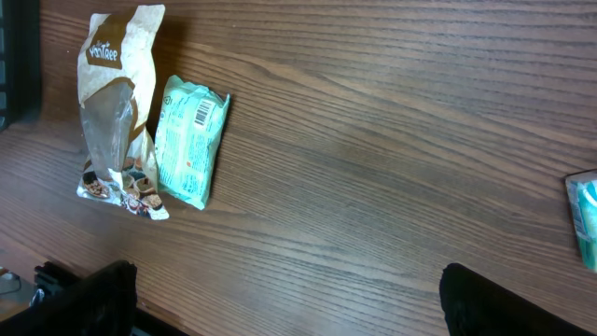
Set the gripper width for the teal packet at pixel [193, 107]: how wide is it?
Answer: 7.0 cm
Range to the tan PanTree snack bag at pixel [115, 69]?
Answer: 30.0 cm
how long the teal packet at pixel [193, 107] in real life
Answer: 12.4 cm
